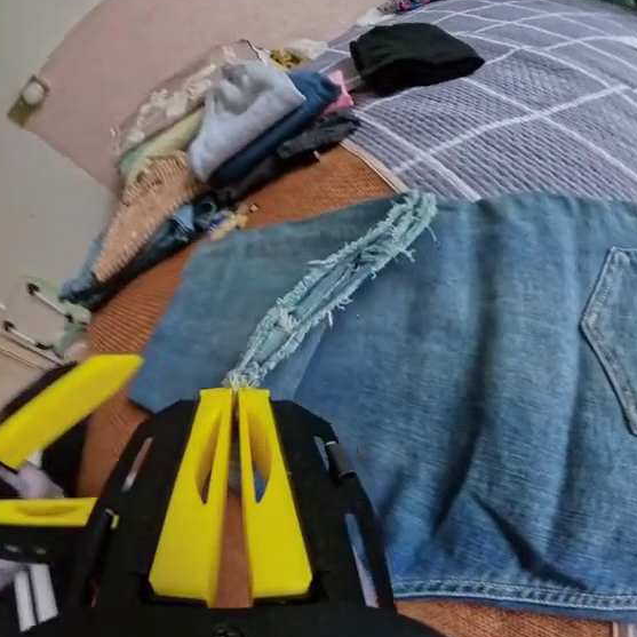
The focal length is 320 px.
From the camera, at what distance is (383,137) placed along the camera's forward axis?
455 millimetres

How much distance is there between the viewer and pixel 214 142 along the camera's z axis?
50.8 centimetres

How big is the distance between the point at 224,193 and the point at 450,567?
2.079 ft

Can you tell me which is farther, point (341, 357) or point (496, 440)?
point (341, 357)

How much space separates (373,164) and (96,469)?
63.0cm

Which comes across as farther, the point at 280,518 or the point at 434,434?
the point at 434,434

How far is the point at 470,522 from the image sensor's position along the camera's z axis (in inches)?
7.05

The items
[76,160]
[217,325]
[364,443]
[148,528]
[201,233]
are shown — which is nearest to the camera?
[148,528]

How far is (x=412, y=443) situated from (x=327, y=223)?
0.273 metres

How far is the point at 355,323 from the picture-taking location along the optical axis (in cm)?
31.5

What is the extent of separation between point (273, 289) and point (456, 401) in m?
0.247

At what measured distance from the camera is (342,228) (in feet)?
1.247

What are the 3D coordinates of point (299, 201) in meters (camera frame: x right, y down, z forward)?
(-0.024, -0.175, 0.476)

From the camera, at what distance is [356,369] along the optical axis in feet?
0.950

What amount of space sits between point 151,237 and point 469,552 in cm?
67.1

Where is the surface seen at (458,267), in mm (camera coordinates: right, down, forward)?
(129, -51, 292)

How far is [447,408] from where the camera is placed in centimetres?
23.2

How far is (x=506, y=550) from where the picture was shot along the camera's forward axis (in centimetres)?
15.8

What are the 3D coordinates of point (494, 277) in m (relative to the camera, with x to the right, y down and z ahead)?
(0.155, -0.042, 0.269)

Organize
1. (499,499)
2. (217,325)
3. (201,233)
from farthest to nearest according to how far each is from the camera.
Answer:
(201,233) > (217,325) > (499,499)

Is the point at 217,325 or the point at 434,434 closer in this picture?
the point at 434,434

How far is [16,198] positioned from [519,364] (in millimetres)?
1798

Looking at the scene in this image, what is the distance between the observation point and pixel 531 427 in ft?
0.616
